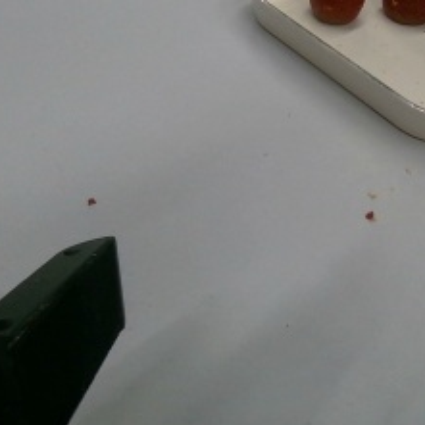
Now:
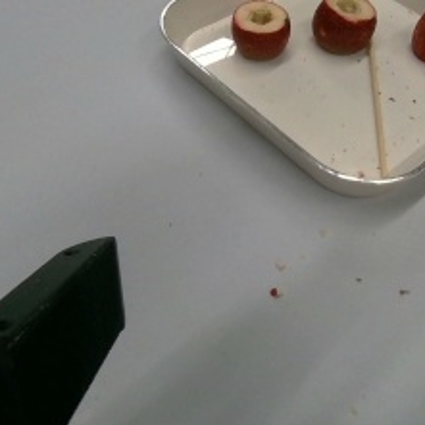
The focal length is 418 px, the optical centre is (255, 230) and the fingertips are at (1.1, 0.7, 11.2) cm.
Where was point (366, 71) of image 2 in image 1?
out of view
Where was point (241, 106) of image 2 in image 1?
[326, 51]
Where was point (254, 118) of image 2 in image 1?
[339, 62]
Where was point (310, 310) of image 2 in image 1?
[404, 234]
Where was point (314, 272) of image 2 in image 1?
[404, 202]
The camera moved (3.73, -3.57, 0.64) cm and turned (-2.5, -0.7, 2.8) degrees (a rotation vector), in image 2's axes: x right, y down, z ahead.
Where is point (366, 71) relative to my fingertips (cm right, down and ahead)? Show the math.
Same point in image 1: out of view, so can't triangulate
Depth by eye: about 21.0 cm
Right of the camera = (x - centre x) * depth / focal length = (366 - 255) * 21.0 / 418 = 5.6 cm
Down from the camera = (y - centre y) * depth / focal length = (71 - 230) * 21.0 / 418 = -8.0 cm
From the fingertips = (right, down, depth) - fingertips = (5.6, -8.0, 21.0) - (1.1, 0.7, 11.2) = (4.5, -8.7, 9.8) cm
Between the fingers? no
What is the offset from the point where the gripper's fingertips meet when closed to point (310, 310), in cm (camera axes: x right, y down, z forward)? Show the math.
Same point in image 1: (404, 234)
Lens distortion: small
Corrected for the turn = (404, 234) rotated by (2.5, 0.7, -2.8) degrees = (409, 208)
Shift in y = 208 - 310 = -102 px
Pixels from centre = 208 - 230 = -22 px
Depth = (focal length * move down - pixels from centre * move ahead) / shift = (418 * (-3.57) - (-22) * 0.64) / (-102) = (-1492.26 - (-14.08)) / (-102) = -1478.18 / (-102) = 14.5 cm
Right of the camera = (x - centre x) * depth / focal length = (310 - 255) * 14.5 / 418 = 1.9 cm
Down from the camera = (y - centre y) * depth / focal length = (310 - 230) * 14.5 / 418 = 2.8 cm
From the fingertips = (right, down, depth) - fingertips = (1.9, 2.8, 14.5) - (1.1, 0.7, 11.2) = (0.8, 2.1, 3.3) cm
Between the fingers? no
